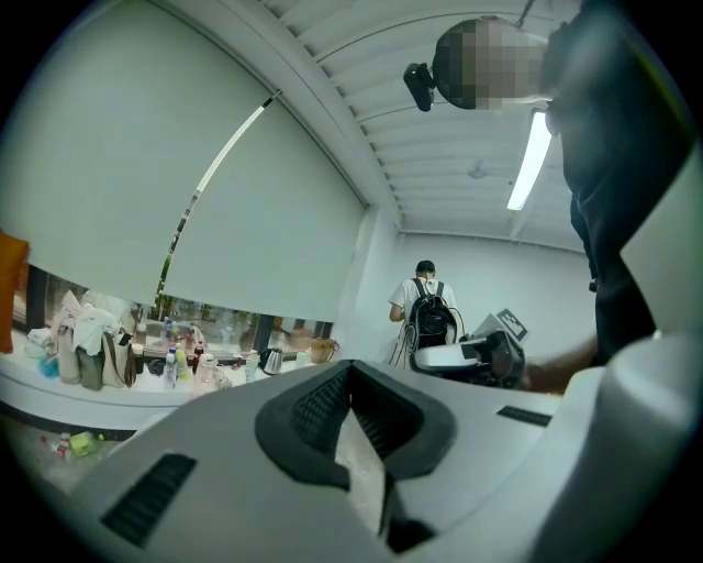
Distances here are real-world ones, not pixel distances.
* **point <454, 241> to point <215, 209> dist:** 13.5 ft
* **depth reading for point <364, 253>:** 9.2 ft
* **camera depth of point <475, 302>:** 9.1 ft
* **depth to point <347, 256>:** 9.5 ft
* **point <475, 302> / point <364, 253> distance:** 7.8 ft
* **nearest to cam (point <454, 241>|point <220, 251>):** point <220, 251>
* **range to point <215, 209>:** 3.4 ft
